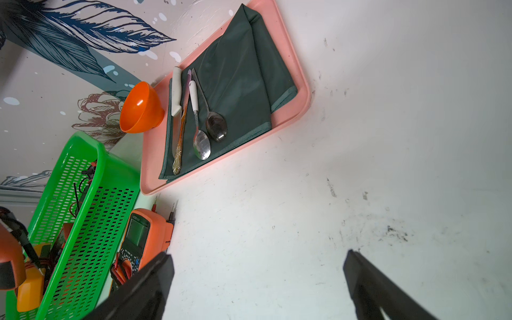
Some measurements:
Question: If you stood where the camera is, facing the same way, which way, right or left, would you turn your head to look straight at the orange multimeter at (148,234)?
Answer: left

Question: Answer true or false: in the wrist camera view, the gripper is to the right of the orange multimeter at (148,234).
Answer: true

Question: Suppose a robot must pull the green basket at (80,274), not push it, so it lines up with the image centre. Which side of the green basket at (80,274) should the gripper hold, right or left?
Answer: right

